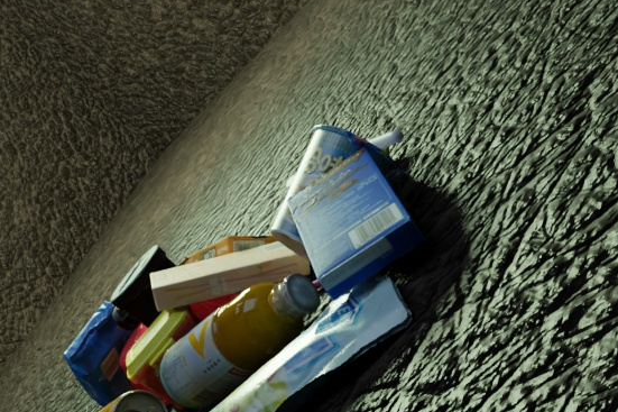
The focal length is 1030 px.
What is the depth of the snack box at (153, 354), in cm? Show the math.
Edges: (187, 308), (174, 407)
Actual size ≈ 10.1 cm
Apparent size = √((187 − 174)² + (407 − 308)²) = 100 px
Distance = focal length × actual size / apparent size = 1030 × 10.1 / 100 = 104.0 cm
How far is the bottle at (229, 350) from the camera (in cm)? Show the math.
Edges: (167, 396), (311, 278)
Actual size ≈ 16.7 cm
Apparent size = √((311 − 167)² + (396 − 278)²) = 186 px
Distance = focal length × actual size / apparent size = 1030 × 16.7 / 186 = 92.5 cm
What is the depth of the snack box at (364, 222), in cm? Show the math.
Edges: (307, 259), (400, 199)
Actual size ≈ 9.0 cm
Apparent size = √((400 − 307)² + (259 − 199)²) = 111 px
Distance = focal length × actual size / apparent size = 1030 × 9.0 / 111 = 83.5 cm
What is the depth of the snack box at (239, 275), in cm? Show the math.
Edges: (152, 295), (305, 258)
Actual size ≈ 16.0 cm
Apparent size = √((305 − 152)² + (295 − 258)²) = 157 px
Distance = focal length × actual size / apparent size = 1030 × 16.0 / 157 = 105.0 cm
